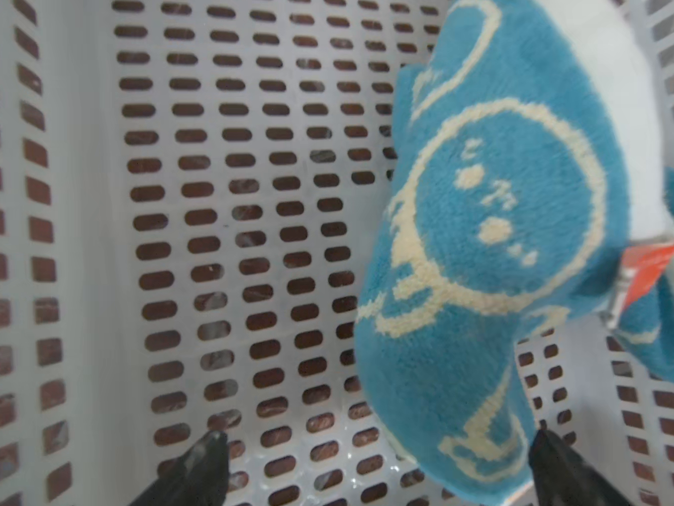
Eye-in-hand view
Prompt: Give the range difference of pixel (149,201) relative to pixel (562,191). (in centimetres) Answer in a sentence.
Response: Taking pixel (562,191) as the reference, pixel (149,201) is farther away by 5.2 cm.

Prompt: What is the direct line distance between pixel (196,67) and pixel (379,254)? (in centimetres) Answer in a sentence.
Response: Measured point to point, pixel (196,67) and pixel (379,254) are 10.1 cm apart.

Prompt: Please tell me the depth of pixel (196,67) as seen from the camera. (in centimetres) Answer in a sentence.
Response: In this image, the depth of pixel (196,67) is roughly 13.6 cm.

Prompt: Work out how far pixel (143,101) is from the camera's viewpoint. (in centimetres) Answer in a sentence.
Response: Pixel (143,101) has a depth from the camera of 13.1 cm.

